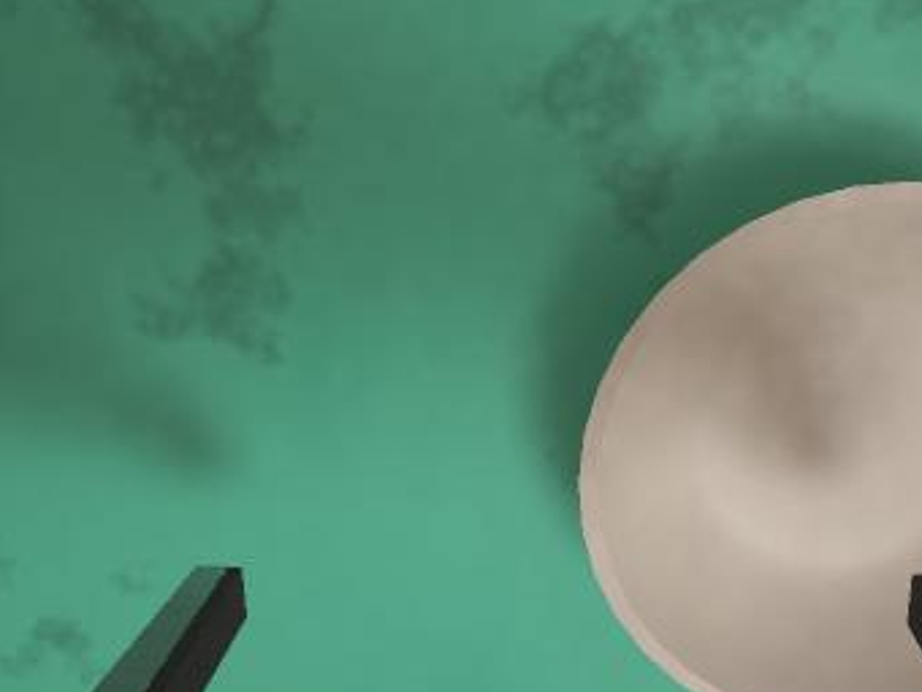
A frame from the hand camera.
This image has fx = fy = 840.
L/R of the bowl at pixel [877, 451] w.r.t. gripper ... right
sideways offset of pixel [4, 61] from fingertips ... 3.8 inches left
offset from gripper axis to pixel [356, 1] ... 1.5 inches left, then 3.7 inches up
